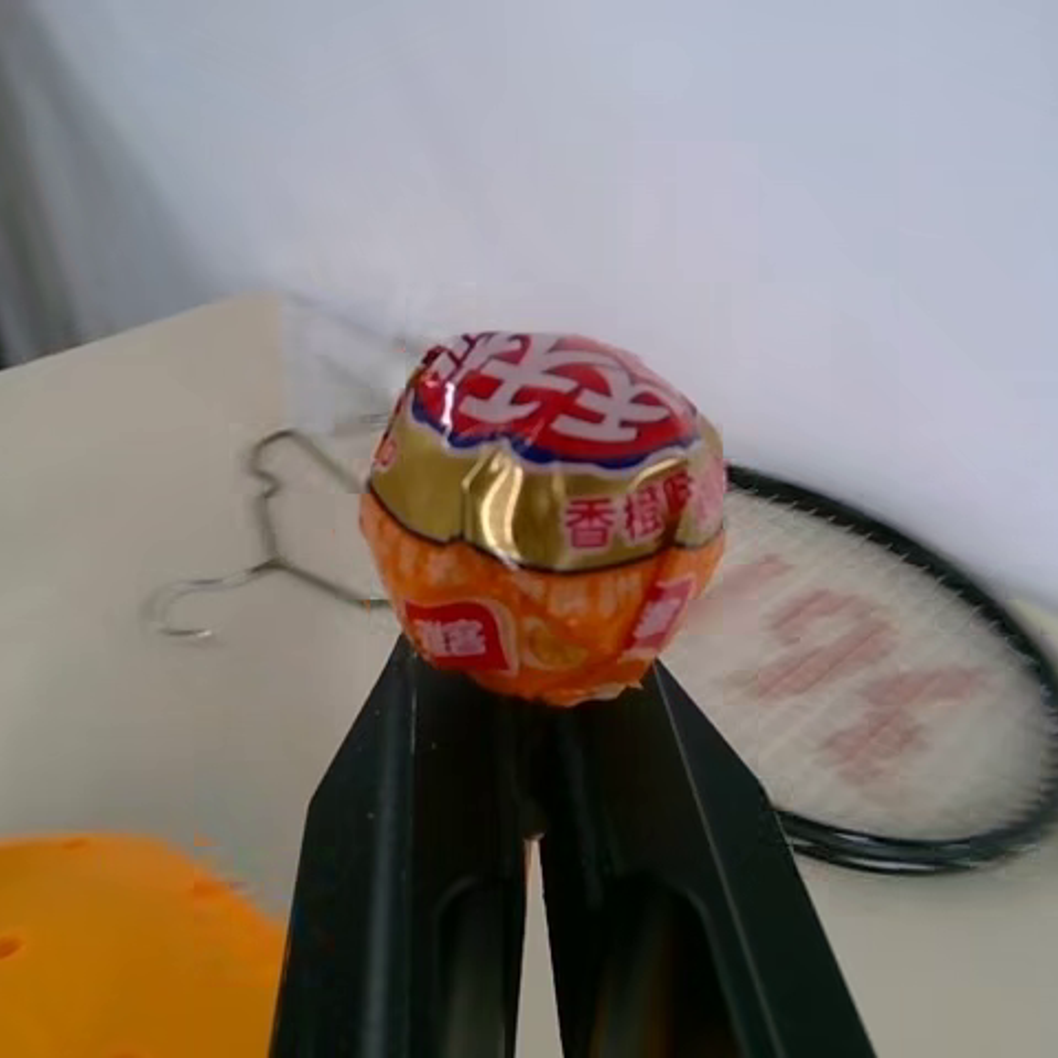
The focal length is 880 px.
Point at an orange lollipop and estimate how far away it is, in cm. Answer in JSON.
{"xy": [543, 519], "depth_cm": 6.1}
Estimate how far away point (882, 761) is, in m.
0.42
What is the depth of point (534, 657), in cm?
6.5
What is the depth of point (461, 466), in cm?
6.3
